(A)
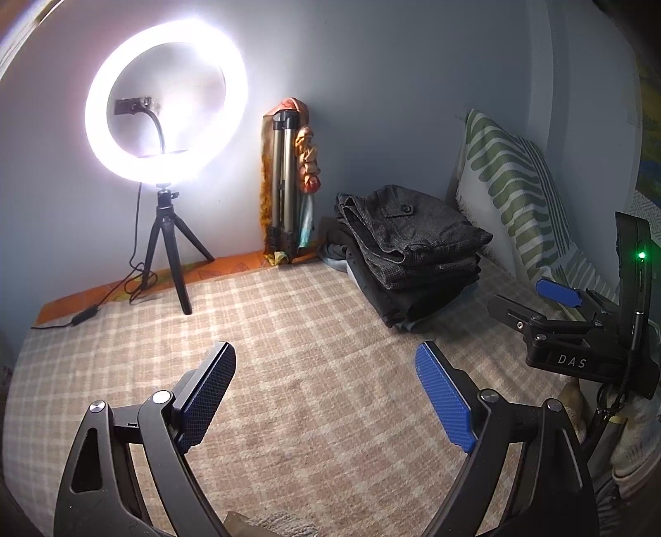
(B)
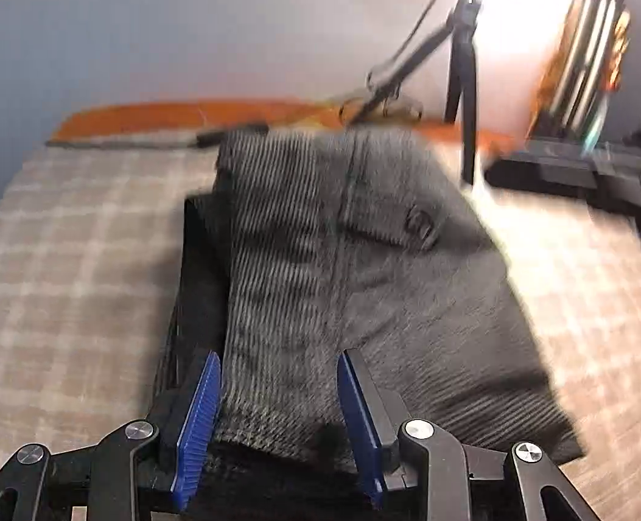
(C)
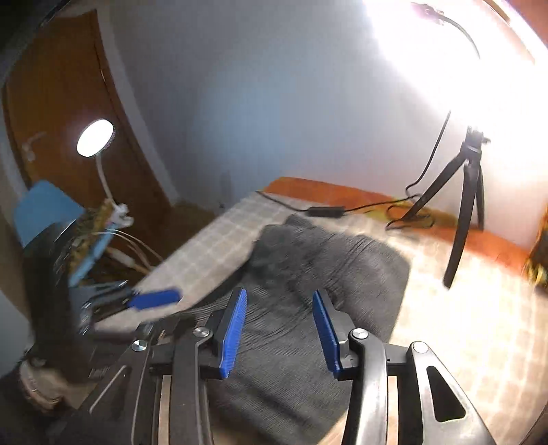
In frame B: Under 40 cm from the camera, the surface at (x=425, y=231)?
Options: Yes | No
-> Yes
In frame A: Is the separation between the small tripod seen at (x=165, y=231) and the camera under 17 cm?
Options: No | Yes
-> No
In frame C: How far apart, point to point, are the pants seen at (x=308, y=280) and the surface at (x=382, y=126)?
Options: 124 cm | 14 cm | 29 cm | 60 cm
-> 29 cm
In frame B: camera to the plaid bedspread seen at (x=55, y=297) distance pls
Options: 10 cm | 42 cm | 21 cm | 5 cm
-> 21 cm
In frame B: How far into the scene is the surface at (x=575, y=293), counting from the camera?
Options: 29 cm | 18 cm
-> 29 cm
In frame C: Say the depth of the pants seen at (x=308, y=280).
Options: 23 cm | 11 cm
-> 23 cm
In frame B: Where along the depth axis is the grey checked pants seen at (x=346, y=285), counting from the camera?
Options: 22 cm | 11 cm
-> 22 cm
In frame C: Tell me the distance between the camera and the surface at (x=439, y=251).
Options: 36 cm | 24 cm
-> 24 cm
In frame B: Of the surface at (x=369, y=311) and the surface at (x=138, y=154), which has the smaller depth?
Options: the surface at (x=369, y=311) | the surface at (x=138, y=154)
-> the surface at (x=369, y=311)
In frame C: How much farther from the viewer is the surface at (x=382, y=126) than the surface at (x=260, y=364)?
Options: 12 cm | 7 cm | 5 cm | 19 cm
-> 12 cm
